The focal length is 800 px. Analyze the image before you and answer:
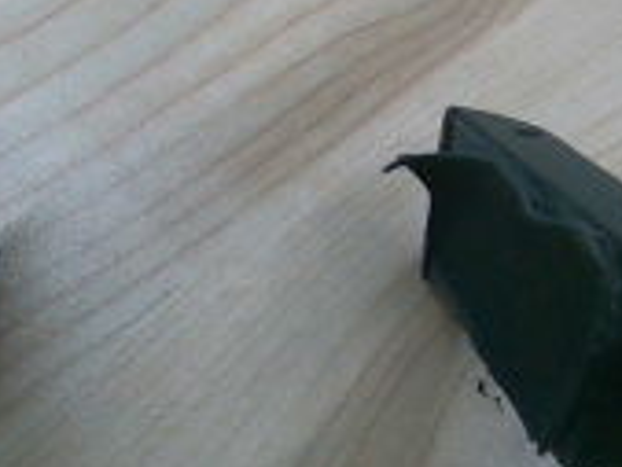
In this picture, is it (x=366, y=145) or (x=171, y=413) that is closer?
(x=171, y=413)

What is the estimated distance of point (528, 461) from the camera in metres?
0.111

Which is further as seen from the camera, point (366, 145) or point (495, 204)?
point (366, 145)

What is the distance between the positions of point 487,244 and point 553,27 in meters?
0.061

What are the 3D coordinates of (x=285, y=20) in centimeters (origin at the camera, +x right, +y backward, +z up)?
(-0.4, -12.9, 3.5)

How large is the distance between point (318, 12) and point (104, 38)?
35 millimetres

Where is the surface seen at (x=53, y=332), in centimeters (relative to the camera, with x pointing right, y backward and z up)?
(-3.5, -10.4, -1.4)

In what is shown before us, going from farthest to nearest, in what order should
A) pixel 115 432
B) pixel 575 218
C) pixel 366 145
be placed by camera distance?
pixel 366 145 > pixel 115 432 > pixel 575 218

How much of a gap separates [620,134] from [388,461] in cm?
6.3

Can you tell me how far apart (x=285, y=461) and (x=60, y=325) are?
34 millimetres

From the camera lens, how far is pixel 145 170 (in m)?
0.115

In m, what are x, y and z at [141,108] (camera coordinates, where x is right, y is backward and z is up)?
(-0.026, -0.119, 0.019)

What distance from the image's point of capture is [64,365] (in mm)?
103

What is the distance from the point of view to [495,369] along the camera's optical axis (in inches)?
3.80

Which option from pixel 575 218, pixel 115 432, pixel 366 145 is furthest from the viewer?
pixel 366 145

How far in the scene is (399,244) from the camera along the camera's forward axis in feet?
0.390

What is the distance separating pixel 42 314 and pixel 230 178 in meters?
0.033

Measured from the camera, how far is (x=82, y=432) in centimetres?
10.1

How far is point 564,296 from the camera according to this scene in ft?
0.268

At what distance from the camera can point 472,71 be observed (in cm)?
13.2

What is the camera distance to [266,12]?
0.129 metres

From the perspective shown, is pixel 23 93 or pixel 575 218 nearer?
pixel 575 218
